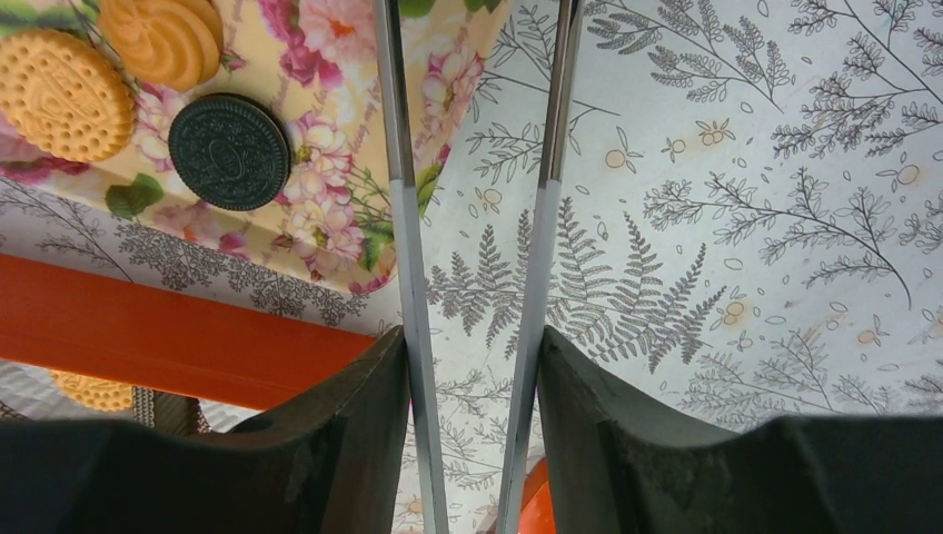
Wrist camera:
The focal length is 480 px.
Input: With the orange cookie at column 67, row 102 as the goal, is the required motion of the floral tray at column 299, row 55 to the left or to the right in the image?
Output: left
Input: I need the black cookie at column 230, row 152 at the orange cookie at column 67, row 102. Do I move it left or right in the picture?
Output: left
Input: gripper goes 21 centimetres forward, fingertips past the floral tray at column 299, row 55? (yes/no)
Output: yes
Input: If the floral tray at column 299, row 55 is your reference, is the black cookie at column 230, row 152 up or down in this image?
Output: down
